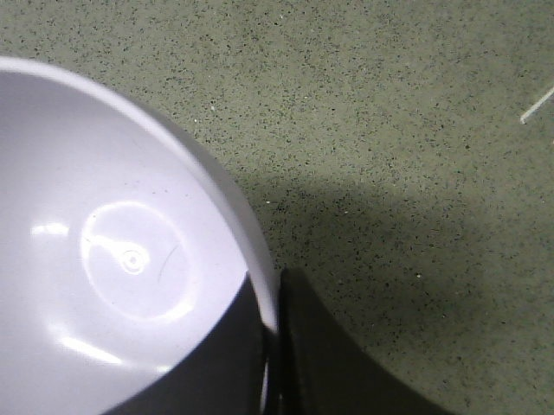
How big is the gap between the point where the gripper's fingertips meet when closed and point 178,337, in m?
0.056

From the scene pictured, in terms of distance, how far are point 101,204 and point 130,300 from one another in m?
0.038

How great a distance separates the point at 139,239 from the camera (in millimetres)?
158

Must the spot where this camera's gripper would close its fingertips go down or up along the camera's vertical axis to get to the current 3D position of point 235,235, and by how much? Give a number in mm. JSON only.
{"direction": "up", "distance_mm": 21}

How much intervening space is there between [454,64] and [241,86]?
194 mm

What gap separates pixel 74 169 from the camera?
149mm

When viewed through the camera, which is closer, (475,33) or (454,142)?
(454,142)

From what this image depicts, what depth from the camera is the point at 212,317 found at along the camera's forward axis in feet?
0.496

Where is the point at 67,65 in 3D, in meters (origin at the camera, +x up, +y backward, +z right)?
(0.120, -0.398, -0.190)

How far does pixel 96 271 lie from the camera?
0.537ft

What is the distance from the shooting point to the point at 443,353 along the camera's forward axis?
329mm

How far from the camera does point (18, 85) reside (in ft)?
0.377

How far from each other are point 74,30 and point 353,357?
16.94 inches

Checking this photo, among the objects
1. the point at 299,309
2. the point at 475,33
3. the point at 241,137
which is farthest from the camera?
the point at 475,33

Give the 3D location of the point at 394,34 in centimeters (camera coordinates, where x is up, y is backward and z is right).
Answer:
(15.0, -40.0, 11.2)

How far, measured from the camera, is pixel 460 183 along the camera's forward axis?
362 millimetres

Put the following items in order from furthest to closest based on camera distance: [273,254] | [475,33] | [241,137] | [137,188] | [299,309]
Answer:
1. [475,33]
2. [241,137]
3. [273,254]
4. [137,188]
5. [299,309]

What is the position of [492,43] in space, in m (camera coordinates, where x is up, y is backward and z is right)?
(0.139, -0.396, 0.201)

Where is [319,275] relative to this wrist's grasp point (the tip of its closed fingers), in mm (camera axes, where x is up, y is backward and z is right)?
(-35, -224, 37)

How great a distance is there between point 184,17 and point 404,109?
222 millimetres

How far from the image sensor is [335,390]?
6.4 centimetres

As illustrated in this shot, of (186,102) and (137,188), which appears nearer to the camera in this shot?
(137,188)

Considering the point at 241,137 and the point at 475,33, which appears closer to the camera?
the point at 241,137

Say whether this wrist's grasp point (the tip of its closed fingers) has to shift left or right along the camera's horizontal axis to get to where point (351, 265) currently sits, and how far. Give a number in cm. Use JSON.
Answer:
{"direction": "right", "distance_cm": 6.2}

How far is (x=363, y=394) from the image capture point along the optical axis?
0.063 metres

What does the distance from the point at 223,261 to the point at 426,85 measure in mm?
311
